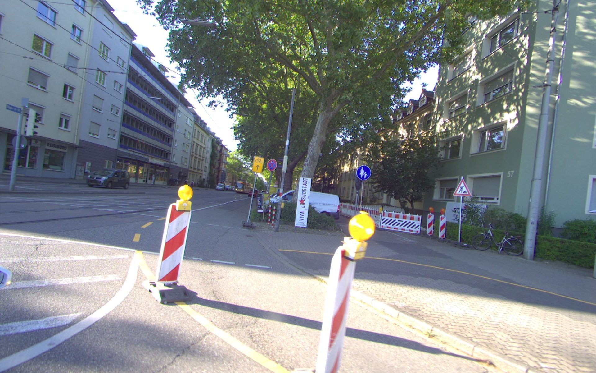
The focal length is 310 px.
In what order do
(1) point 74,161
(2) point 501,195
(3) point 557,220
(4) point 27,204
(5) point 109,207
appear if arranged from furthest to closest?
(1) point 74,161
(2) point 501,195
(3) point 557,220
(5) point 109,207
(4) point 27,204

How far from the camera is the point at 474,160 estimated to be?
1895cm

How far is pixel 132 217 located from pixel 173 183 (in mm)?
50246

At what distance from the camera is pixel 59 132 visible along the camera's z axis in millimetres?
28441

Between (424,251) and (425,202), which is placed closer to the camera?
(424,251)

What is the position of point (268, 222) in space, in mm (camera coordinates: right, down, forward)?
(-1394, 1225, 13975)

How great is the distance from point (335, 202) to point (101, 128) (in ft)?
97.4

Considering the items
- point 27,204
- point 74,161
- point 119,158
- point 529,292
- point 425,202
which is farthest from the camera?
point 119,158

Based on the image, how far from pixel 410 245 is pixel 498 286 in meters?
5.82

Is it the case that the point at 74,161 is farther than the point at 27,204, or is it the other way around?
the point at 74,161

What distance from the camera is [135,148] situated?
155 ft

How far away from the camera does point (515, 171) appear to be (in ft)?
50.9

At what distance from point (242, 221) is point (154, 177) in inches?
1589

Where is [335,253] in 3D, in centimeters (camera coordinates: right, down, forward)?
(104, 165, 893)

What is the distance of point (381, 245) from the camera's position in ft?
38.2

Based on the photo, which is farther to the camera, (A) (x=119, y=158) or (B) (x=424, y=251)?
(A) (x=119, y=158)

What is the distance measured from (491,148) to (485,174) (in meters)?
3.25

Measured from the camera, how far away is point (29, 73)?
25112 mm

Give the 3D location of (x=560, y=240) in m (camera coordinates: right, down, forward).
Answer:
(9.99, 1.69, 11.71)

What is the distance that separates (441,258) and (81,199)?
16368 millimetres

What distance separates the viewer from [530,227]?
39.3 feet

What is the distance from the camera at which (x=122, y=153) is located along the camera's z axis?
39642 mm

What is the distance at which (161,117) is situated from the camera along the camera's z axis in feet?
180
